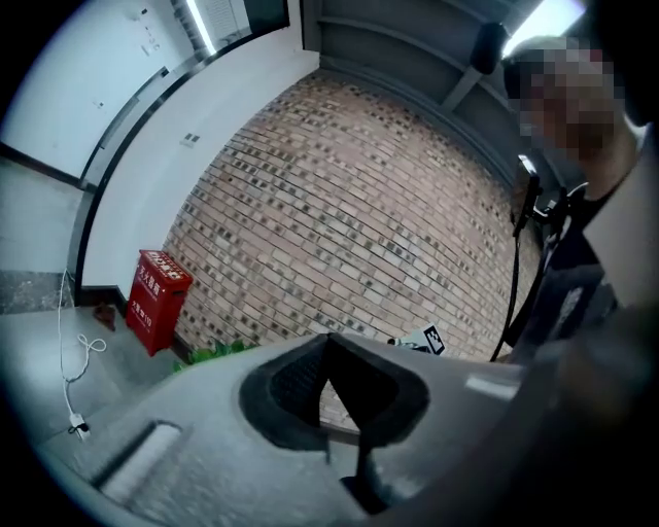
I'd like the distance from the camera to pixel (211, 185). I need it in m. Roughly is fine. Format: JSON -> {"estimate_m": 0.84}
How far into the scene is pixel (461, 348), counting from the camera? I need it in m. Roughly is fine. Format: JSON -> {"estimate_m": 0.84}
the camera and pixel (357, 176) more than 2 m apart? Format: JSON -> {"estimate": false}
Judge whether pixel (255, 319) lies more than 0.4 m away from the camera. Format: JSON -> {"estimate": true}
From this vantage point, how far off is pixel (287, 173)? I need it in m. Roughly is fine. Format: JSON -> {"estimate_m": 0.87}
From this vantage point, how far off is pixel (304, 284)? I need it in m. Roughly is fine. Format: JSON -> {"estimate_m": 0.82}
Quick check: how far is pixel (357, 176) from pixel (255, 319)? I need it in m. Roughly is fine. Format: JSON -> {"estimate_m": 1.04}
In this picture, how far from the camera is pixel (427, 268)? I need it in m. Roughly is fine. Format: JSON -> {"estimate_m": 0.87}
